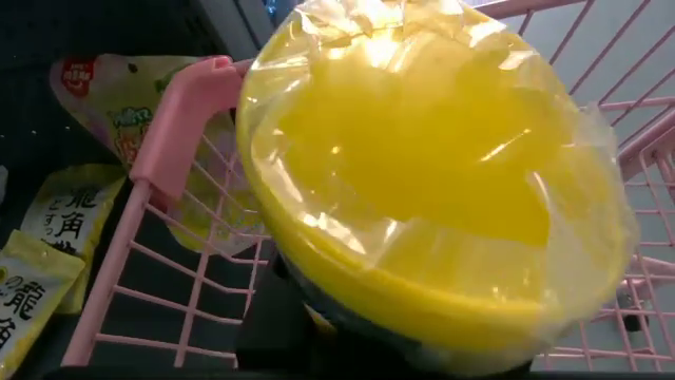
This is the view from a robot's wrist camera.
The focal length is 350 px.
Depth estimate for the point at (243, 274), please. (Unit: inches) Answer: 14.7 in
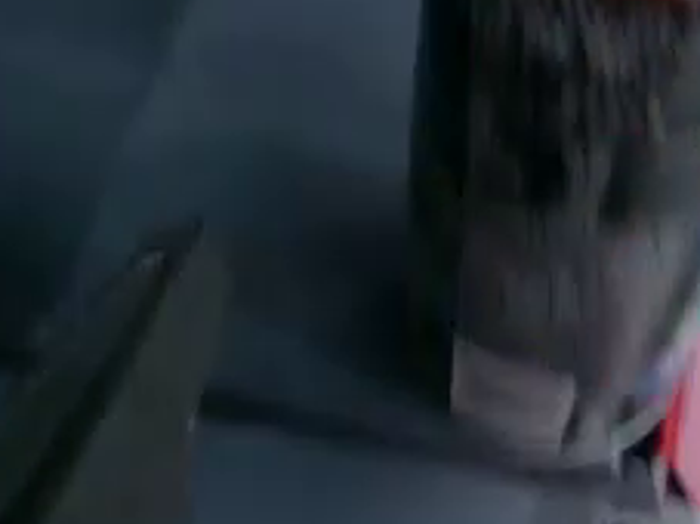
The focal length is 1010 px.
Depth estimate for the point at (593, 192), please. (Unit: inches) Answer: 5.6 in
